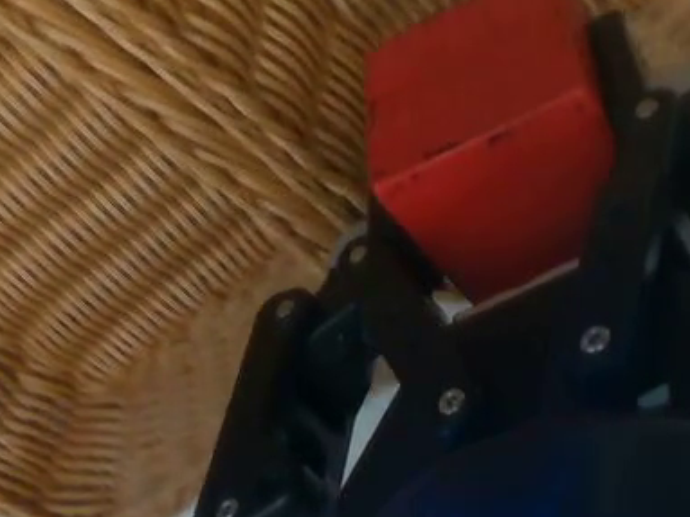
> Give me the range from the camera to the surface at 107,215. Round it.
39 centimeters
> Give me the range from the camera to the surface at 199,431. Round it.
41 centimeters
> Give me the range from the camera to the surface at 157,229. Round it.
40 centimeters
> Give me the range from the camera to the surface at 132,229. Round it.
40 centimeters
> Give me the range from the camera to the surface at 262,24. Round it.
31 centimeters
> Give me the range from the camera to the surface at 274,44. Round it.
31 centimeters
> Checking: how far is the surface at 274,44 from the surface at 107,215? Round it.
11 centimeters
